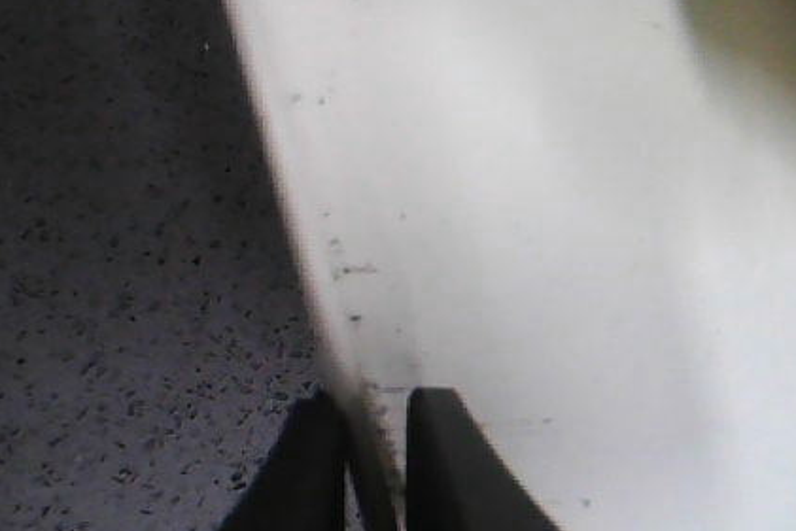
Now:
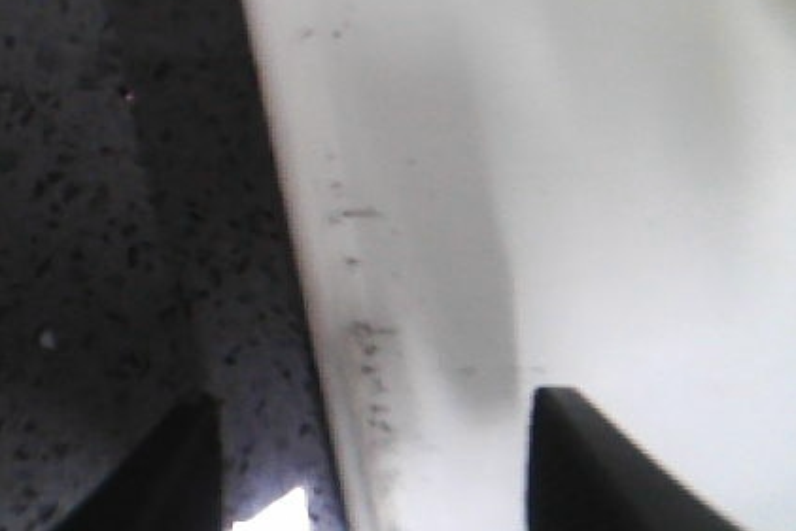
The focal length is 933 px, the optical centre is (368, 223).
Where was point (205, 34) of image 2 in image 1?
[177, 288]
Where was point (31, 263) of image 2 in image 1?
[75, 412]
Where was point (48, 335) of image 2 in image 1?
[81, 453]
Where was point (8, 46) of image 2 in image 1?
[74, 294]
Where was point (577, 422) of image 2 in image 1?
on the gripper
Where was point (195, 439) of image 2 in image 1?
on the gripper
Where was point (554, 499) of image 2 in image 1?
on the gripper
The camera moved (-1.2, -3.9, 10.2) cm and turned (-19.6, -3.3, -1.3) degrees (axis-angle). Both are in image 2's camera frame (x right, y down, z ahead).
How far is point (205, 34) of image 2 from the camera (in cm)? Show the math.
Same point in image 1: (177, 288)
Lens distortion: small
With the camera's turn undone = (177, 288) rotated by (19.6, 3.3, 1.3) degrees = (229, -41)
Parallax in y = -41 − 34 = -75 px
Pixels from centre = -41 − 223 = -264 px
Depth = (focal length × move down − pixels from centre × move ahead) / parallax = (933 × (-3.9) − (-264) × 10.2) / (-75) = (-3638.7 − (-2692.8)) / (-75) = -945.9 / (-75) = 12.6 cm
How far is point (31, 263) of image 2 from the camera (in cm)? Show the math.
Same point in image 1: (75, 412)
Lens distortion: small
With the camera's turn undone = (75, 412) rotated by (19.6, 3.3, 1.3) degrees = (135, 83)
Parallax in y = 83 − 263 = -180 px
Pixels from centre = 83 − 223 = -140 px
Depth = (focal length × move down − pixels from centre × move ahead) / parallax = (933 × (-3.9) − (-140) × 10.2) / (-180) = (-3638.7 − (-1428)) / (-180) = -2210.7 / (-180) = 12.3 cm
